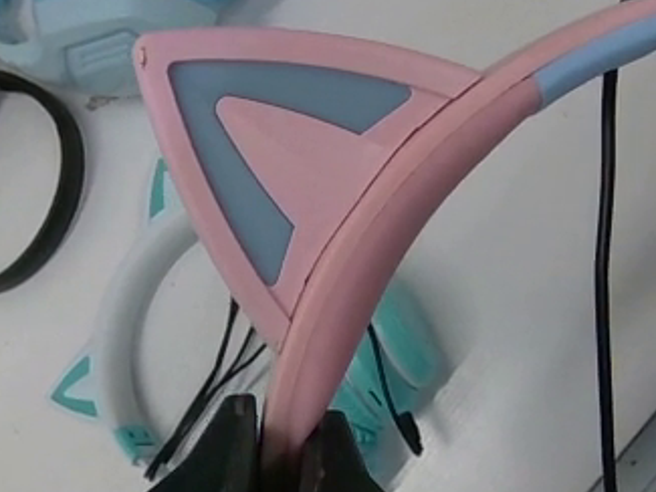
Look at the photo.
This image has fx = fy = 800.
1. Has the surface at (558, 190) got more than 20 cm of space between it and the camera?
Yes
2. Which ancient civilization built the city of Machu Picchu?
Machu Picchu was built by the Inca civilization in the 15th century.
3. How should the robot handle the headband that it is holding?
Grip it gently and avoid bending or twisting it, so the plastic doesn't crack.
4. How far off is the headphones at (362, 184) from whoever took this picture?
Approx. 12.5 cm
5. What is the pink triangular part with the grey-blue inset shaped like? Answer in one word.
Ear
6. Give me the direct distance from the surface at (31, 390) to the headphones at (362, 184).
Approx. 44.1 cm
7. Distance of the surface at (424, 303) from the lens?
Approx. 45.3 cm
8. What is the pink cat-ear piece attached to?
A curved pink and blue headband
